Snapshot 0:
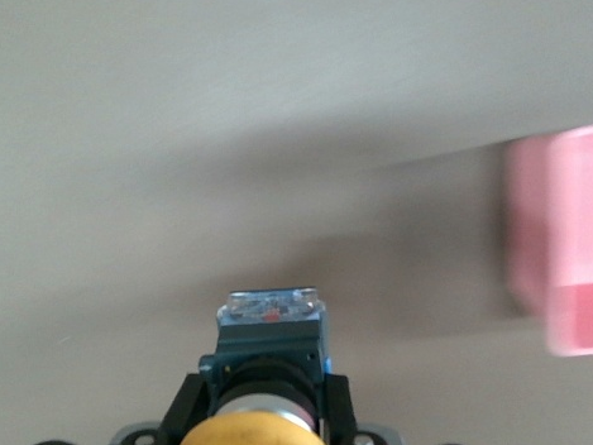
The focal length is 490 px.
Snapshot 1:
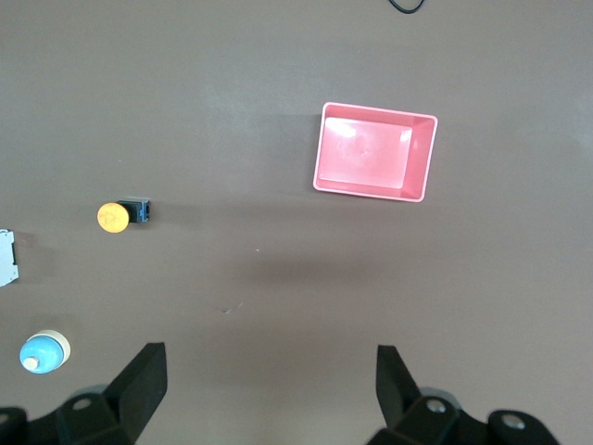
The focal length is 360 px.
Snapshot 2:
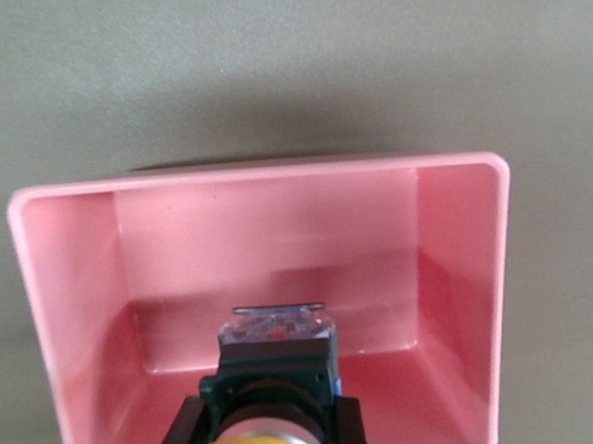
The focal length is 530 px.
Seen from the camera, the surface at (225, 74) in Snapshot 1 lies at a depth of fifty centimetres.
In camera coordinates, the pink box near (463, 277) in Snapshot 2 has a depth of nineteen centimetres.
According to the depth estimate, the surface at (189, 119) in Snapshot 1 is fifty-one centimetres from the camera.
